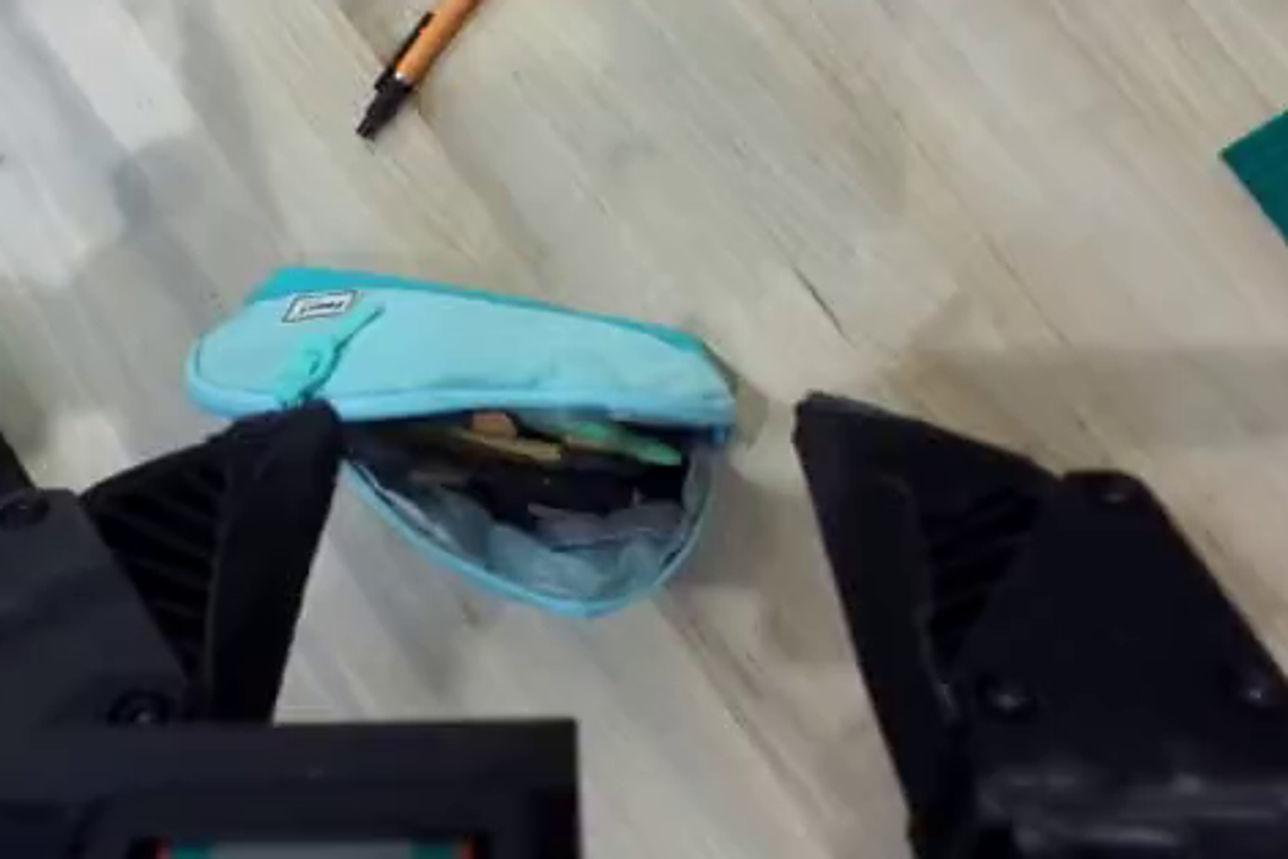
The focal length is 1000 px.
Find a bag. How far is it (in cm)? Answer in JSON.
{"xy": [553, 507], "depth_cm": 40.8}
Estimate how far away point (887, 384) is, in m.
0.408
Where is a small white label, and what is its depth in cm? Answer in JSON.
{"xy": [326, 302], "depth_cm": 42.9}
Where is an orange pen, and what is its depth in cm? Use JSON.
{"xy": [406, 69], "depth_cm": 46.0}
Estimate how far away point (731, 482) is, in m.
0.427
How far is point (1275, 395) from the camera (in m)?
0.369
